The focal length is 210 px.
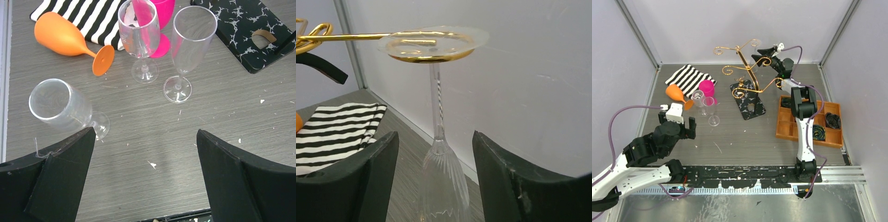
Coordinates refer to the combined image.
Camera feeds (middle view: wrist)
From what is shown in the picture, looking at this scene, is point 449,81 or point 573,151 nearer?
point 573,151

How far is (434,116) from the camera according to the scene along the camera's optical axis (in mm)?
459

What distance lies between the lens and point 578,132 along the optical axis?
22.6 centimetres

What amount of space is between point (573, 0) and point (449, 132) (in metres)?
0.31

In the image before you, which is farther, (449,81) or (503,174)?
(449,81)

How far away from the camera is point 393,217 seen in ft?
1.07

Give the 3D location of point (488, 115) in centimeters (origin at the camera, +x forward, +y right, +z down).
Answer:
(32.7, 7.0, 0.7)

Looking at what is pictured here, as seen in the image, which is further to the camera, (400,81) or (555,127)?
(400,81)

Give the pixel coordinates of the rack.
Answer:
(350,36)

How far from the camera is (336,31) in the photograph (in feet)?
2.25

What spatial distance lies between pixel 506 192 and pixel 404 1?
0.41 m

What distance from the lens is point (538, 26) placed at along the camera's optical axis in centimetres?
21.9

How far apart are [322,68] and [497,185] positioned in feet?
0.54

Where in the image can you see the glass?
(442, 175)

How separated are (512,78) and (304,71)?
68.3 centimetres

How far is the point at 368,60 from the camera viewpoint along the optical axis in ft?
2.22

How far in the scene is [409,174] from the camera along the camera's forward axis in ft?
1.31

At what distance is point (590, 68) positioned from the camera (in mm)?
196

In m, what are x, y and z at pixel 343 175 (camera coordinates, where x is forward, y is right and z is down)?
(0.070, -0.034, 0.022)
